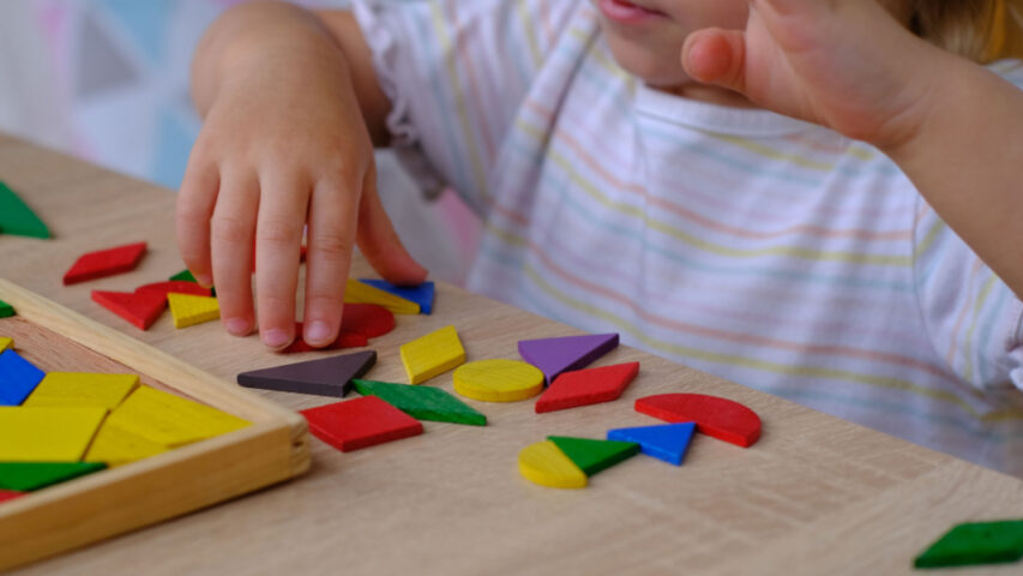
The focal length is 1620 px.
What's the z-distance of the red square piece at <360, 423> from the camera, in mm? approximately 481 mm
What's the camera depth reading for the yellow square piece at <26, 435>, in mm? approximately 455 mm
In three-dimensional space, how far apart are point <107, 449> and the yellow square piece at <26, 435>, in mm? approximately 25 mm
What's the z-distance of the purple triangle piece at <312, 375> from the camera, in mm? approximately 514 mm
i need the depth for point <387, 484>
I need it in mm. approximately 453 mm
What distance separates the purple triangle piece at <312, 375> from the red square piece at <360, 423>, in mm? approximately 39 mm
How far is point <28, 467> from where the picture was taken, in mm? approximately 439 mm
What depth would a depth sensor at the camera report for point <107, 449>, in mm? approximately 449 mm
